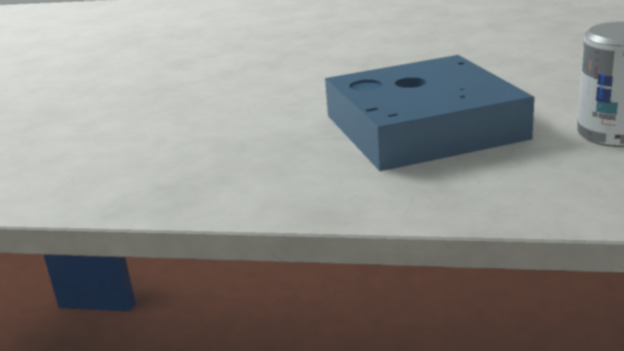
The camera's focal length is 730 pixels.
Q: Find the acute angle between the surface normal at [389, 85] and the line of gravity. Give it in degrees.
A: approx. 1 degree
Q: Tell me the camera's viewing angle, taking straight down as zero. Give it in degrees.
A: approx. 64 degrees
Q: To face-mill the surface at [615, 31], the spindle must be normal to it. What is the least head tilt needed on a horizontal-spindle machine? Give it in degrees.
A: approx. 90 degrees
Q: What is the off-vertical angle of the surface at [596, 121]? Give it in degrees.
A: approx. 0 degrees
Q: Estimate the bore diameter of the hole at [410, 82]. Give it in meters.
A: approx. 0.04 m
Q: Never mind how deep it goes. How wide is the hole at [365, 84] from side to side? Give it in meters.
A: approx. 0.04 m
